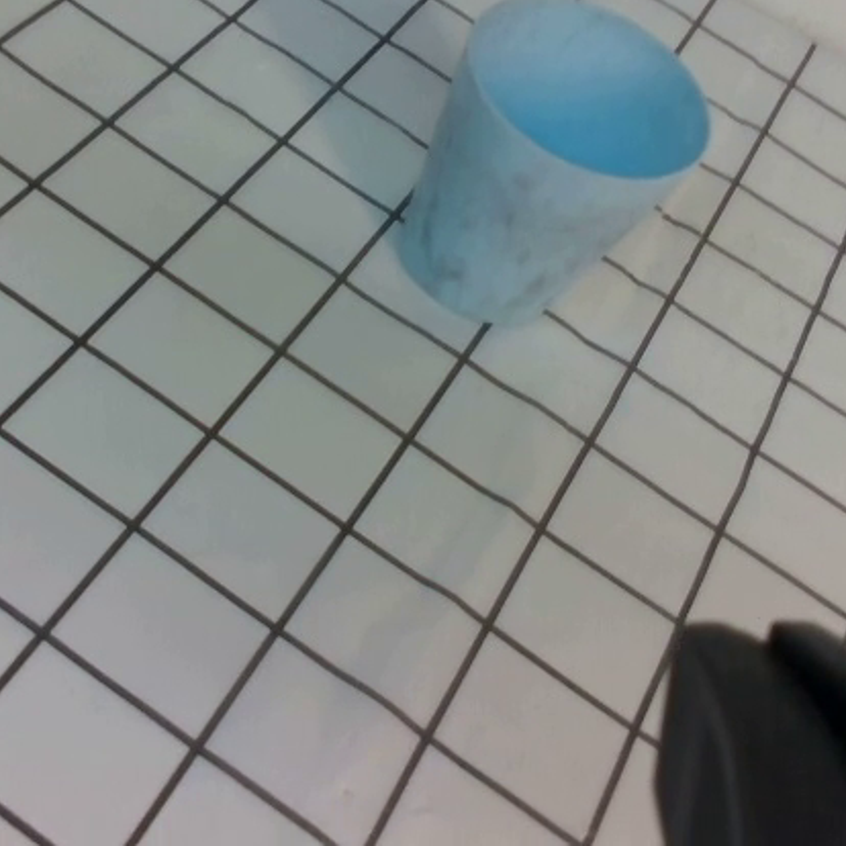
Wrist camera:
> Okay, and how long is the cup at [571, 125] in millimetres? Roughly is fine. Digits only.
104
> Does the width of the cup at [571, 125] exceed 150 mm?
no
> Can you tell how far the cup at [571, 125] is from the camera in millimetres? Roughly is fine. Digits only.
412
